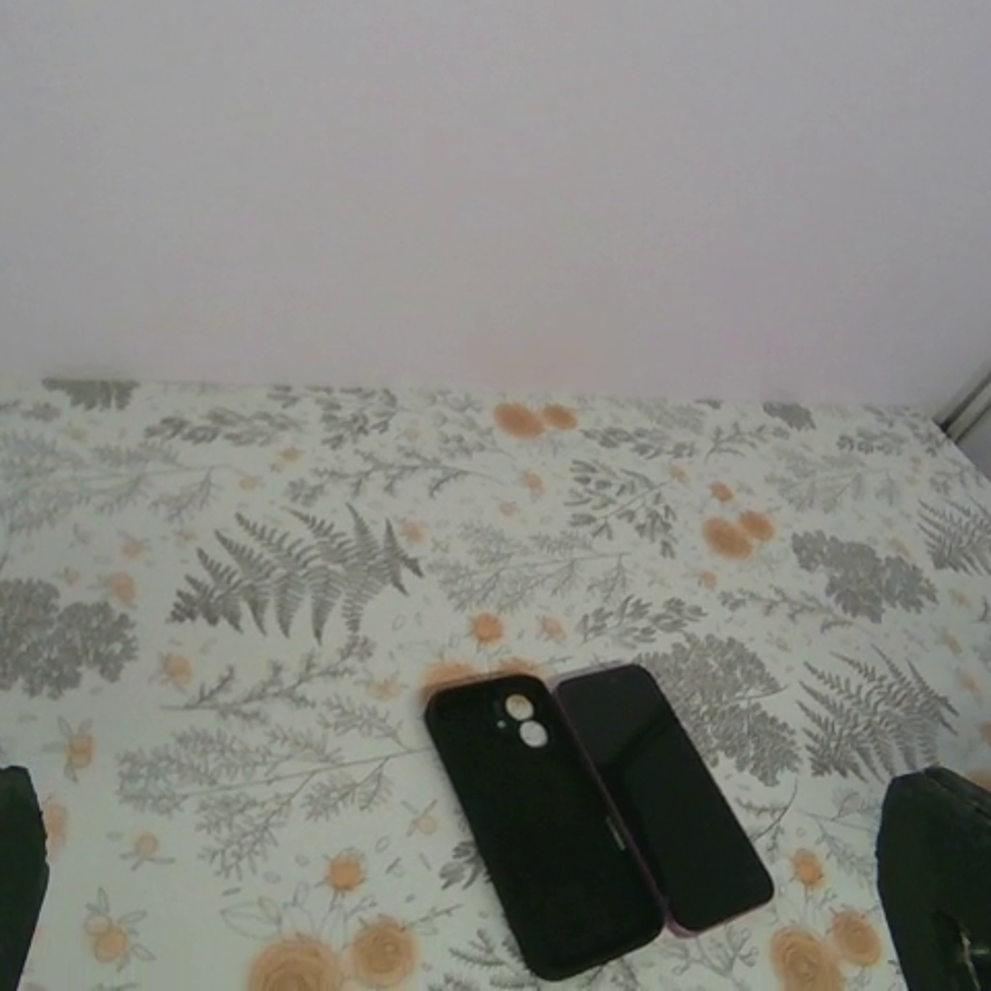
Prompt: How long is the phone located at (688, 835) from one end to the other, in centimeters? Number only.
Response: 14.5

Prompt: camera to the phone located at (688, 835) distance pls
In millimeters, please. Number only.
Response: 471

